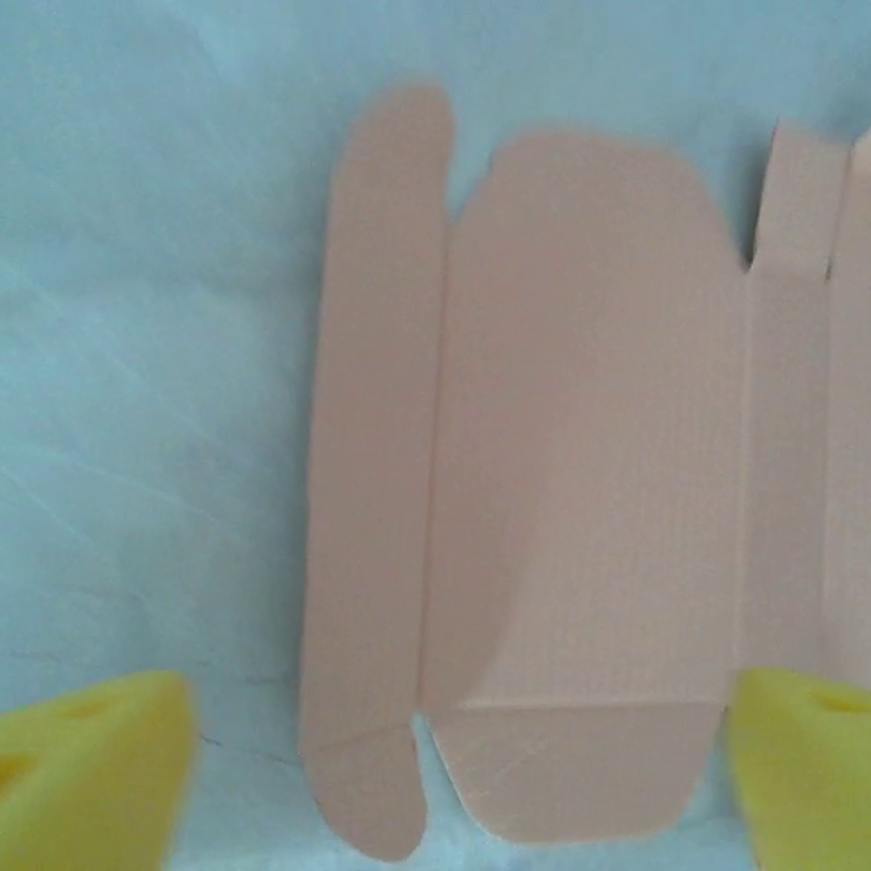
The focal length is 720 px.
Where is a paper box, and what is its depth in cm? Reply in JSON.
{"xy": [626, 463], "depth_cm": 22.3}
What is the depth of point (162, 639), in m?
0.182
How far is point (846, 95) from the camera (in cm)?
25.4
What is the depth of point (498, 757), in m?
0.207
